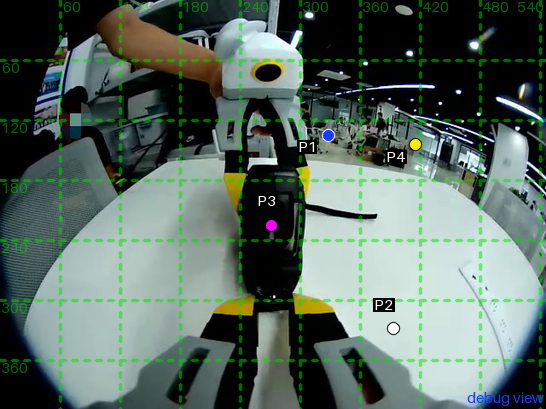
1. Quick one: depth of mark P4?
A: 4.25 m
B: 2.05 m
A
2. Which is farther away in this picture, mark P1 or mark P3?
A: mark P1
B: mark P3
A
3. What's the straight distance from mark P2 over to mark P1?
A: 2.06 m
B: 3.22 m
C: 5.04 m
C
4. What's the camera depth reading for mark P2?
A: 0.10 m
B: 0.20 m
A
